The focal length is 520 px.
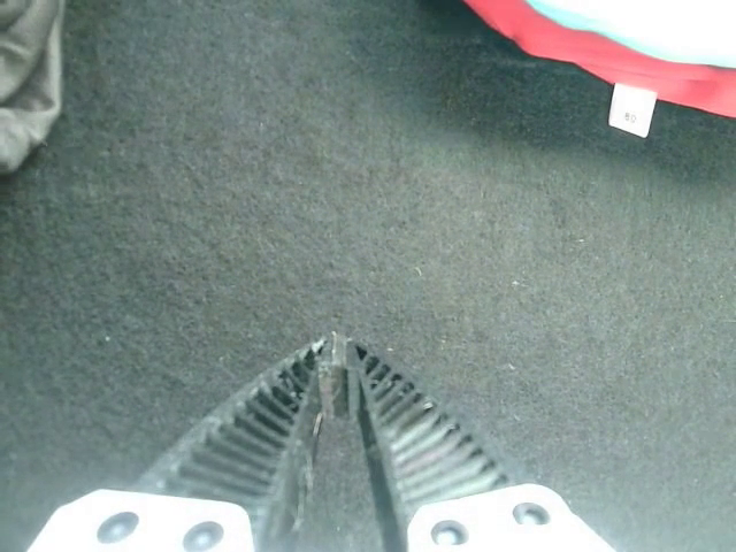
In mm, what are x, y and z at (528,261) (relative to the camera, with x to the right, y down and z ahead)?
(52, -2, 164)

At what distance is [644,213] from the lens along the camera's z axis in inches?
6.92

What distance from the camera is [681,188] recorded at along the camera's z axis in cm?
18.0

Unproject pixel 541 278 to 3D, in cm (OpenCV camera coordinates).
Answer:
(5.6, 0.3, 16.4)

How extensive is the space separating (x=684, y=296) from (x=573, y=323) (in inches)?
1.69

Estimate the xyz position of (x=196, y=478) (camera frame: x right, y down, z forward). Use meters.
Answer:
(-0.027, 0.034, 0.086)

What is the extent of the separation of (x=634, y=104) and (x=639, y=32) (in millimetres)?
47

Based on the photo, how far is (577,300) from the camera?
6.52 inches

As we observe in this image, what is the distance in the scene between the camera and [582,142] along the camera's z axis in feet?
0.576

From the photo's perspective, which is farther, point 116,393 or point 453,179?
point 453,179

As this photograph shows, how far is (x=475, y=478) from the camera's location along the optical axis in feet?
0.283

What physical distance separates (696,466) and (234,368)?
14.6 cm

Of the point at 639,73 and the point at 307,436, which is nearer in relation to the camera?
the point at 307,436

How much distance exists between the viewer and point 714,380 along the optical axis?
171 mm

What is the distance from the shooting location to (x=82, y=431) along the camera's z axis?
5.16 inches

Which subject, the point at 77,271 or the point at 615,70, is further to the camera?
the point at 615,70

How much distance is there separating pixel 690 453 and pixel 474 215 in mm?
101

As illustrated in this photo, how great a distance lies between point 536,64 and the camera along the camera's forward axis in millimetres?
177

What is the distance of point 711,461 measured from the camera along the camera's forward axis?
165 millimetres

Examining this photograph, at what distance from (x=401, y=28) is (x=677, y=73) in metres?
0.086

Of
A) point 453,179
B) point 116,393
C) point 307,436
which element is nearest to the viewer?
point 307,436

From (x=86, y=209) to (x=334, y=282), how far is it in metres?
0.069

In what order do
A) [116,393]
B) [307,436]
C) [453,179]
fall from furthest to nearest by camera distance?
1. [453,179]
2. [116,393]
3. [307,436]
